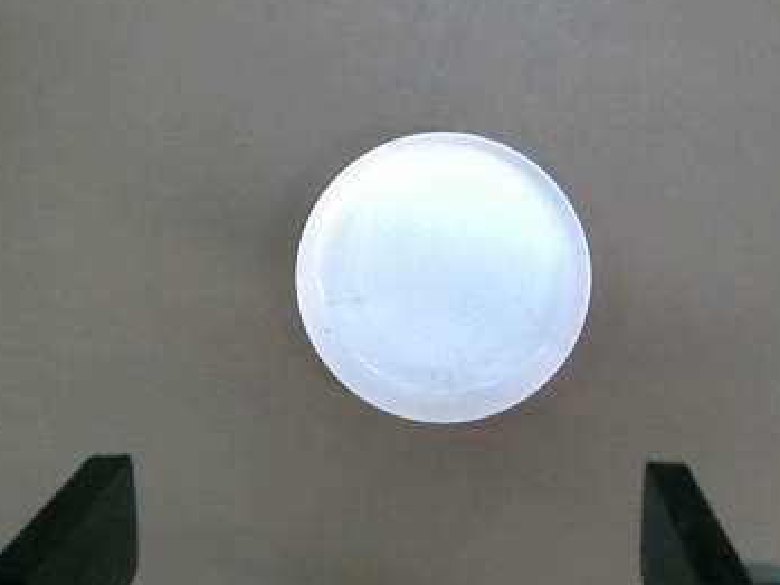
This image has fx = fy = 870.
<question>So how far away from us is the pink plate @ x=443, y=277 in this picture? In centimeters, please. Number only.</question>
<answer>55.8</answer>
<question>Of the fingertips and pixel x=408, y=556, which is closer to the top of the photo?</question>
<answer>the fingertips</answer>
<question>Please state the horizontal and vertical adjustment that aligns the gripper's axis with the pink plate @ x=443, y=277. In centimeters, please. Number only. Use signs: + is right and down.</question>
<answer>0.7, 5.6</answer>
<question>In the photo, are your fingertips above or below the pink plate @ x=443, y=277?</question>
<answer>below</answer>
